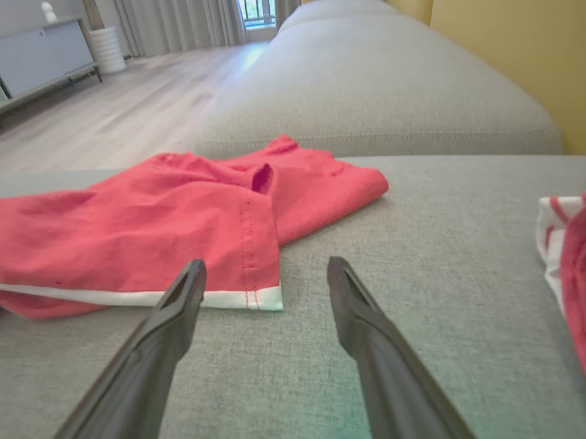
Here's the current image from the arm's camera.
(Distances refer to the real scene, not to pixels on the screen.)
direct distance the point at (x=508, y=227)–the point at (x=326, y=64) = 525 mm.
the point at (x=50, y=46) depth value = 1983 mm.
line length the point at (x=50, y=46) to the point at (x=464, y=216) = 2808 mm.
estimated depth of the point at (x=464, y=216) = 207 mm.
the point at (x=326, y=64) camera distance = 617 mm.
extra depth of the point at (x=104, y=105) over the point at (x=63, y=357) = 1791 mm.
